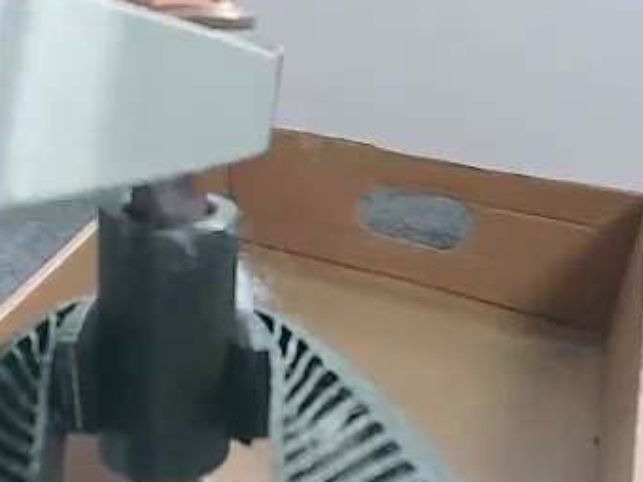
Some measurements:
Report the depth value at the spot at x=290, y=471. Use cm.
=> 9.3 centimeters
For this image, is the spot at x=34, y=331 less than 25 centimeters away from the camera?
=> Yes
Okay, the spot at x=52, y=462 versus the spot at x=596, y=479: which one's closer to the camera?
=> The spot at x=52, y=462
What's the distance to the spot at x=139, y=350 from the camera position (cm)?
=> 11.0 centimeters
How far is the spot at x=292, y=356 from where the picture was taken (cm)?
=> 11.2 centimeters
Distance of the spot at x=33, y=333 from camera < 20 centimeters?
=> Yes
